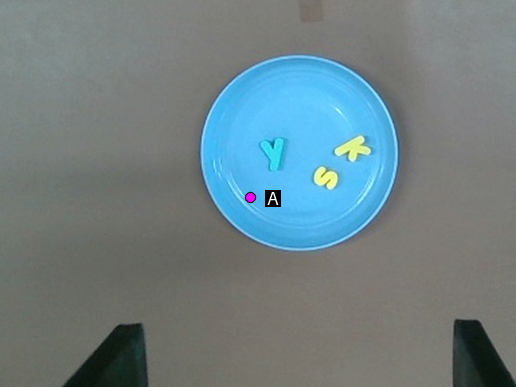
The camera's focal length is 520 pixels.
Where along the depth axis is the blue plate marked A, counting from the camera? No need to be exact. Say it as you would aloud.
Twenty-one inches.
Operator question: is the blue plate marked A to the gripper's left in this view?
Yep.
